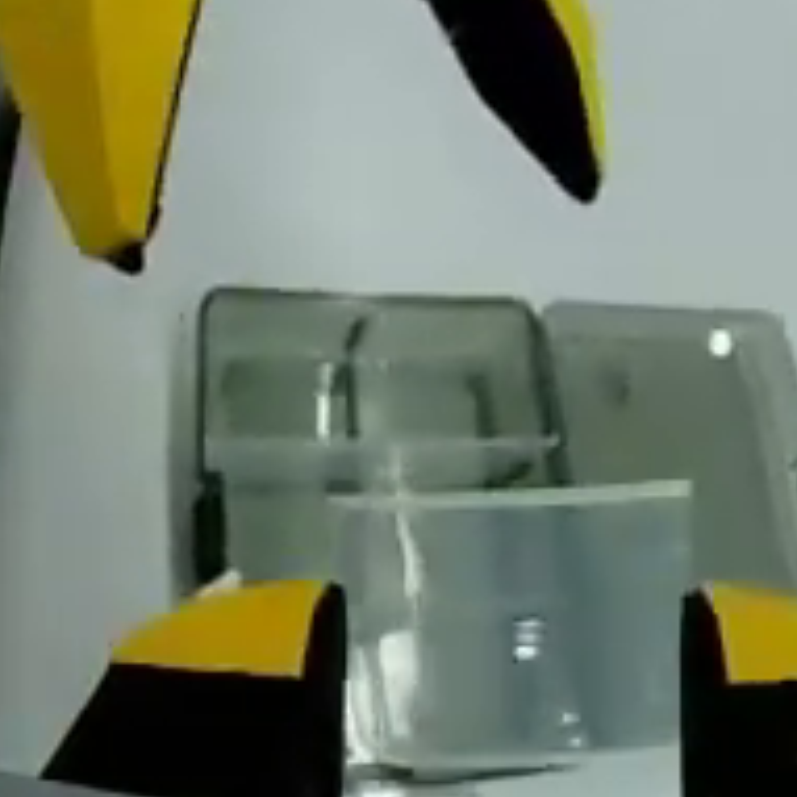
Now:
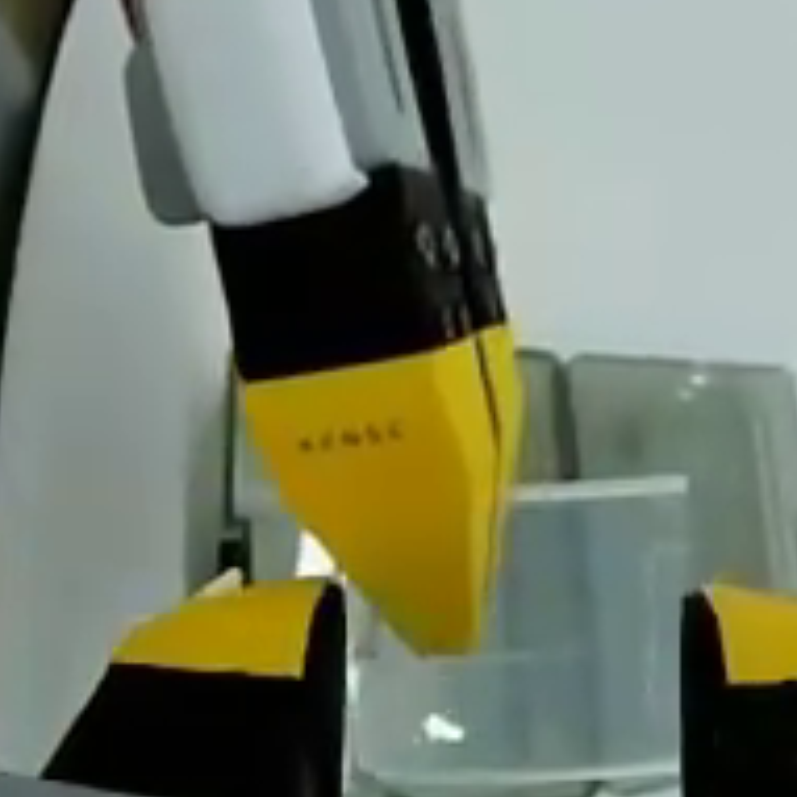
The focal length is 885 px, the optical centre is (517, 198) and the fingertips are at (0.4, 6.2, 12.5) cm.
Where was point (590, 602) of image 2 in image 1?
[588, 583]
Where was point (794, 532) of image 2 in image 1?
[796, 478]
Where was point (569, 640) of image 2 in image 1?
[568, 621]
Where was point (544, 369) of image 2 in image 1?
[516, 319]
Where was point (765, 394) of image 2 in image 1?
[755, 343]
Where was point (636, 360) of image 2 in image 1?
[621, 307]
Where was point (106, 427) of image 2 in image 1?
[87, 419]
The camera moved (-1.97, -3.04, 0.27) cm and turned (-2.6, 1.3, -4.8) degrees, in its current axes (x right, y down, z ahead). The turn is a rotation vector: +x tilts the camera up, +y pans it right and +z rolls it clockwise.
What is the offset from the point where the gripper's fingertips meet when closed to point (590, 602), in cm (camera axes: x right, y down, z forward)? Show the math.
Match in image 1: (588, 583)
Lens distortion: too large to triangulate
Depth by eye ≈ 27.6 cm
Right of the camera ≈ 2.5 cm
Down from the camera ≈ 13.7 cm
From the fingertips = (right, down, depth) − fingertips = (2.5, 13.7, 27.6) − (0.4, 6.2, 12.5) = (2.1, 7.5, 15.1) cm
Would closing now pinch that exact spot? no
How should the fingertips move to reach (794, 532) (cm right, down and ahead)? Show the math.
Match in image 1: (796, 478)
Lens distortion: too large to triangulate
Depth by eye ≈ 33.5 cm
Right of the camera ≈ 11.5 cm
Down from the camera ≈ 13.8 cm
From the fingertips = (right, down, depth) − fingertips = (11.5, 13.8, 33.5) − (0.4, 6.2, 12.5) = (11.1, 7.6, 21.0) cm
Would closing now pinch that exact spot? no
